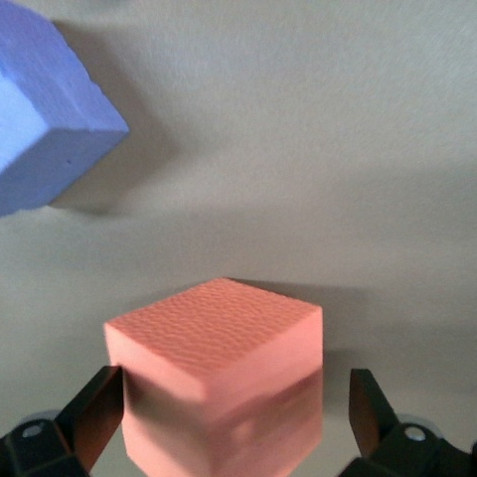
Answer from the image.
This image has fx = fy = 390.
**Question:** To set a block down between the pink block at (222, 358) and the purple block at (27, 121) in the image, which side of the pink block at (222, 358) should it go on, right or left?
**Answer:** left

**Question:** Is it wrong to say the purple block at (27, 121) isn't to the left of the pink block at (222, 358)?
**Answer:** yes

